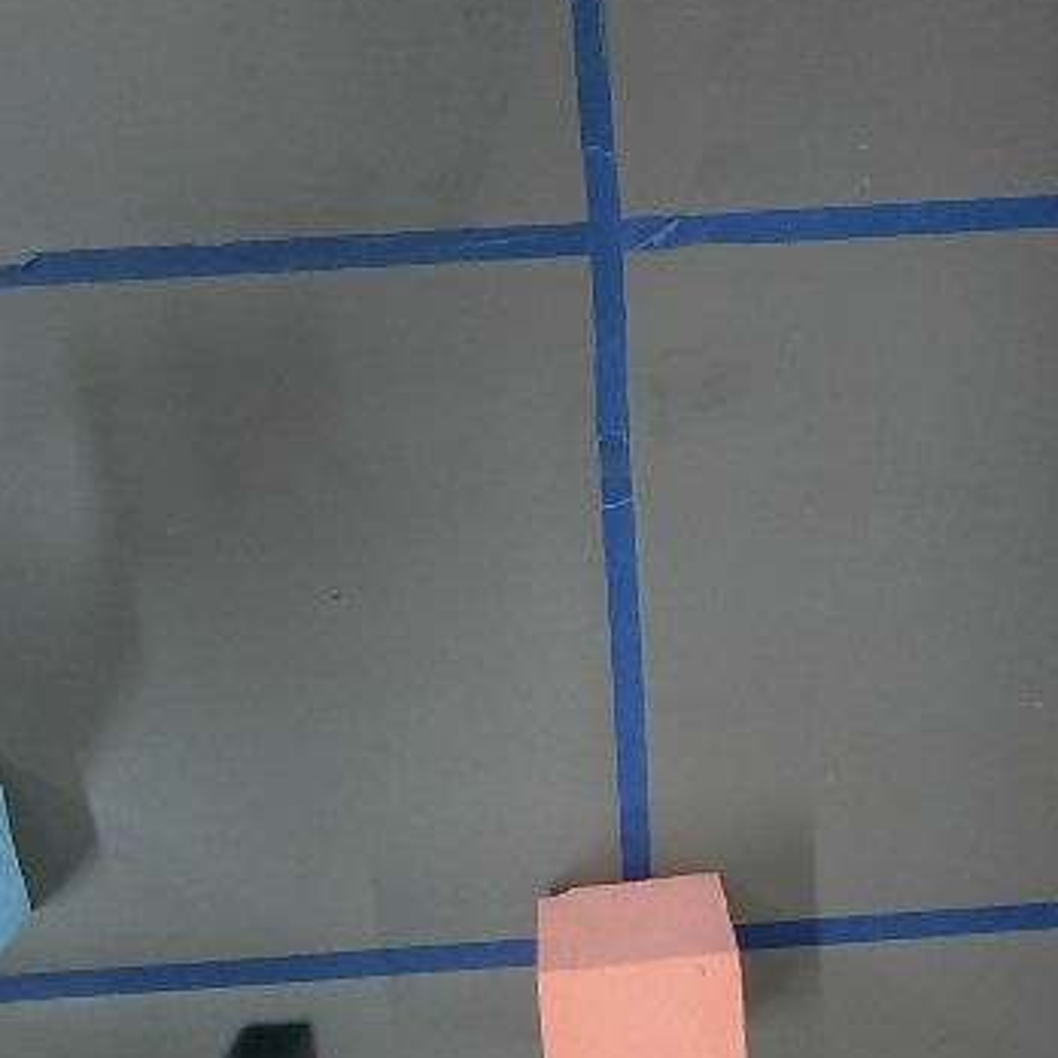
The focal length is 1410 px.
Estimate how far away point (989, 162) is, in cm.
43.8
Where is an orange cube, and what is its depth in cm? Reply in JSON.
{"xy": [639, 980], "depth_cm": 42.4}
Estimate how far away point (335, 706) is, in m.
0.465
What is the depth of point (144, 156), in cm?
42.7
